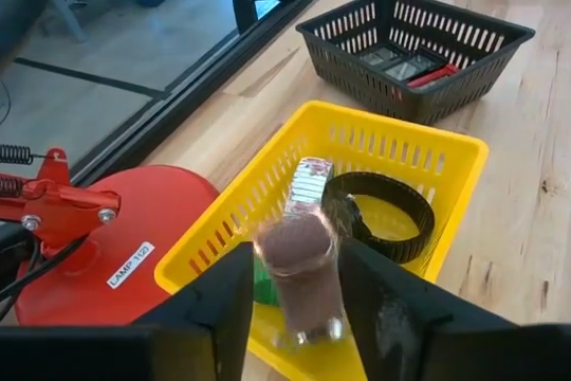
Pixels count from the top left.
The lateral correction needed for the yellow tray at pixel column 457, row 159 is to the right.
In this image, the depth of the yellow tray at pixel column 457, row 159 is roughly 19 centimetres.
